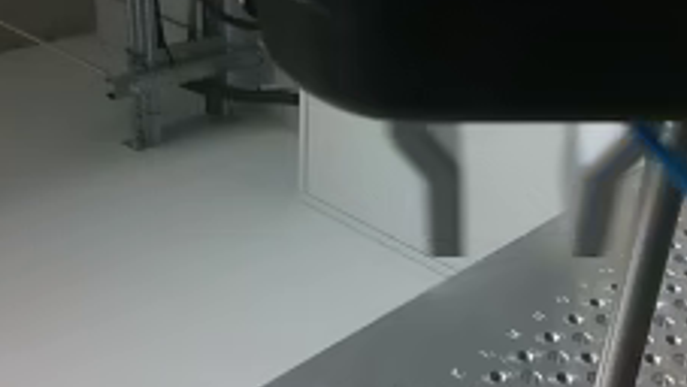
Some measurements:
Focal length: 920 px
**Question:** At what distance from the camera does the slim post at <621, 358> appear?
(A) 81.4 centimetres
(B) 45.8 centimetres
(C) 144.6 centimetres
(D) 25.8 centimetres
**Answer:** D

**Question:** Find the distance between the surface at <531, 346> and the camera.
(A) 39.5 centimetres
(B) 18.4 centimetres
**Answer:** A

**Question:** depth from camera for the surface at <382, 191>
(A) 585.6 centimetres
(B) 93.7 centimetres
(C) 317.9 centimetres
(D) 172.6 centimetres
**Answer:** D

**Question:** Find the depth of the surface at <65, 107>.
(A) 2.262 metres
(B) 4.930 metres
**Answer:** A

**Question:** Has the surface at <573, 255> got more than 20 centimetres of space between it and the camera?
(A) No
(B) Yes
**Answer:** B

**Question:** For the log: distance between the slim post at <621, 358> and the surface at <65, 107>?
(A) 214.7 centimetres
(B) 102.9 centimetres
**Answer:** A

